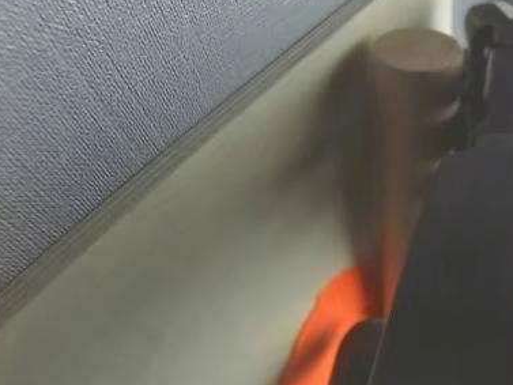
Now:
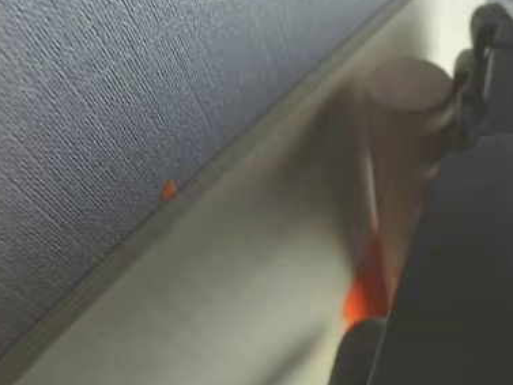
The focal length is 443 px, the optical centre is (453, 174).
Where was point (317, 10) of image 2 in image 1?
[192, 53]
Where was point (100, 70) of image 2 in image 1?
out of view
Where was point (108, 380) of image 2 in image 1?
out of view
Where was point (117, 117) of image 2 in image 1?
out of view
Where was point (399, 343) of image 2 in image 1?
on the gripper
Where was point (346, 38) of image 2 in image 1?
[246, 82]
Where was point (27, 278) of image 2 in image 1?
out of view
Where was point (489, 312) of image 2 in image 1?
on the gripper
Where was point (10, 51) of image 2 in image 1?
out of view
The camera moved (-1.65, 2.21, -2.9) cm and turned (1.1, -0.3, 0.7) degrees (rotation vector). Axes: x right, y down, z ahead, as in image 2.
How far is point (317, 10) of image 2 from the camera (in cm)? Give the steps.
Match in image 1: (192, 53)
Lens distortion: too large to triangulate
Depth ≈ 11.9 cm
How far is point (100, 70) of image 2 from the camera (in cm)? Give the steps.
Match in image 1: out of view, so can't triangulate
Depth ≈ 7.4 cm
